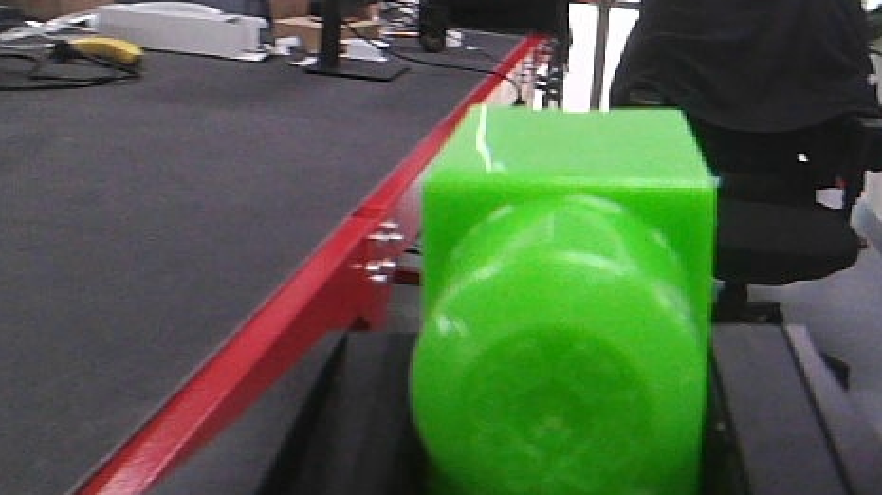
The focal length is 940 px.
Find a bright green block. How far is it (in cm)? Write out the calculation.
Pixel: (566, 241)
Edges: (414, 358), (705, 372)
Size in pixels = sqrt((705 - 414)^2 + (372 - 358)^2) = 291 px
True size ≈ 2.8 cm
Depth = focal length * true size / size in pixels = 940 * 2.8 / 291 = 9.0 cm
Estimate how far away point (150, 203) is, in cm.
103.5
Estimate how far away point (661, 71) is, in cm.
256.5
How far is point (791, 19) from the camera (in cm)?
256.5
